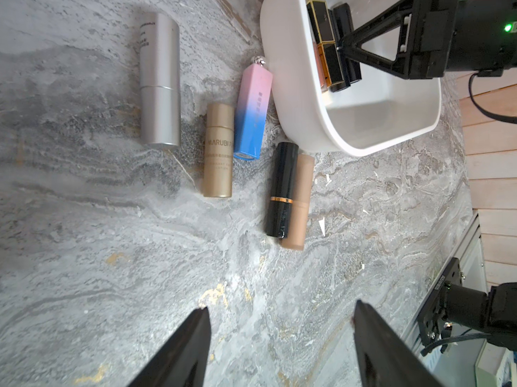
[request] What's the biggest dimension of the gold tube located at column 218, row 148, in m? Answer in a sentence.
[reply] Taking its longest dimension, the gold tube located at column 218, row 148 measures about 0.062 m.
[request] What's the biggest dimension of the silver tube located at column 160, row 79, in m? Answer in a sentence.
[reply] Taking its longest dimension, the silver tube located at column 160, row 79 measures about 0.075 m.
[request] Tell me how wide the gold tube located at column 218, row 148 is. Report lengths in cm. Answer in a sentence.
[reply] For the gold tube located at column 218, row 148, the width is 2.0 cm.
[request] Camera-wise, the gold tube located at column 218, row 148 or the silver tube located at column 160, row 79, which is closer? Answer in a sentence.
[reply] The gold tube located at column 218, row 148 and the silver tube located at column 160, row 79 differ in depth, and the closer of them is the silver tube.
